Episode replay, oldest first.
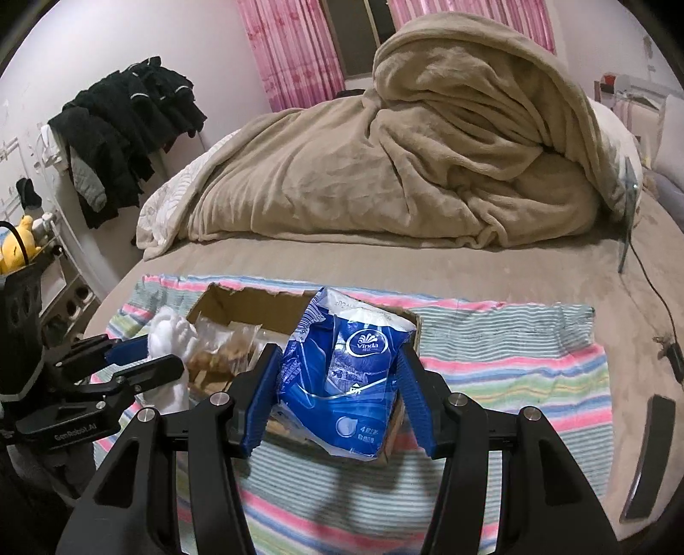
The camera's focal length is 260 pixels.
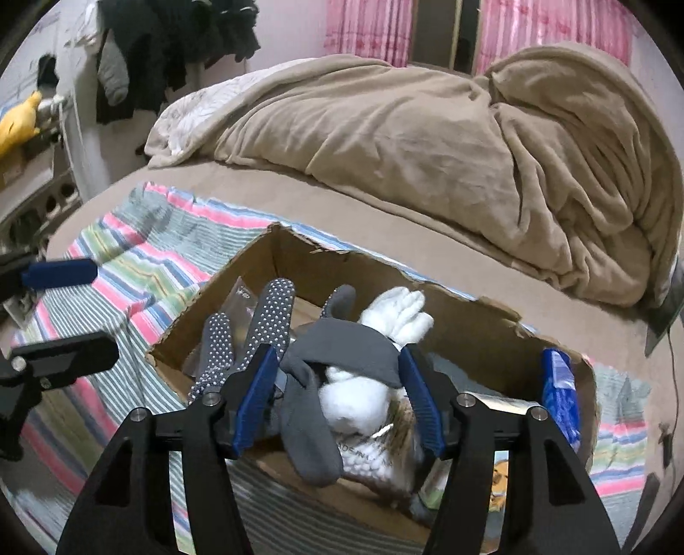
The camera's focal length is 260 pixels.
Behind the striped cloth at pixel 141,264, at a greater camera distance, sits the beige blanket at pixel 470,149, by 47 mm.
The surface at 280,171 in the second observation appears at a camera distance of 451 mm.
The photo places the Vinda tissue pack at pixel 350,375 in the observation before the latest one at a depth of 111 mm.
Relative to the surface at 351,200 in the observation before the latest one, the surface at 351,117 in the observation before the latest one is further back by 122 mm.
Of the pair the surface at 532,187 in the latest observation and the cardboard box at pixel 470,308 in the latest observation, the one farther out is the surface at 532,187 in the latest observation.
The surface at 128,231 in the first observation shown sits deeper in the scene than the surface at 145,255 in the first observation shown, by 759 mm.
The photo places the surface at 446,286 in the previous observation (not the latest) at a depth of 350 mm.
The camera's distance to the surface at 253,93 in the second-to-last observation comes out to 2265 mm.
